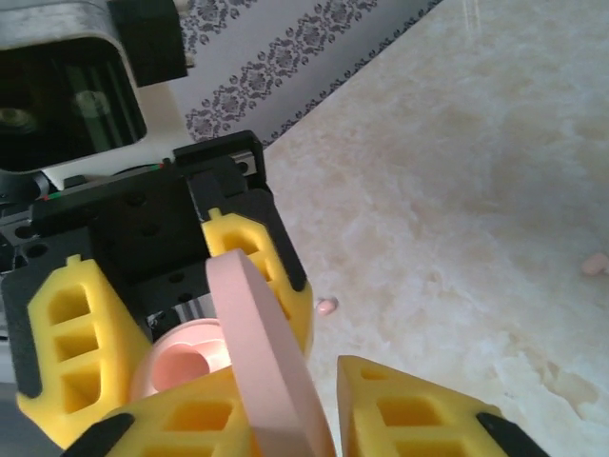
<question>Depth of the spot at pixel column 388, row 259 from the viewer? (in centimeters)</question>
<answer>About 43.8 centimeters.</answer>
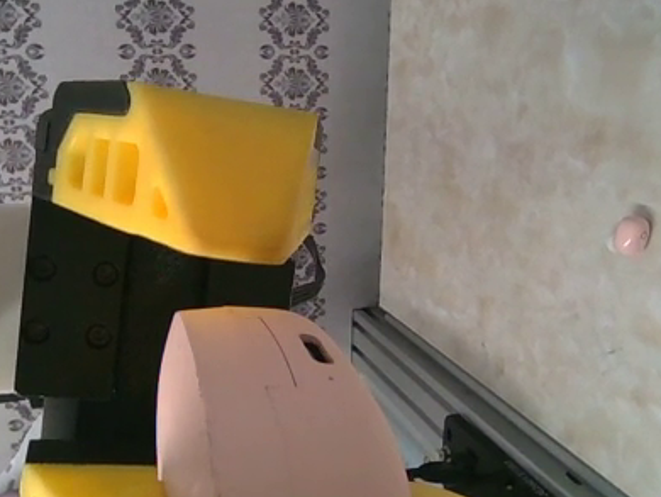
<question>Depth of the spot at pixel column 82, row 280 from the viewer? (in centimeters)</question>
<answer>About 16.3 centimeters.</answer>
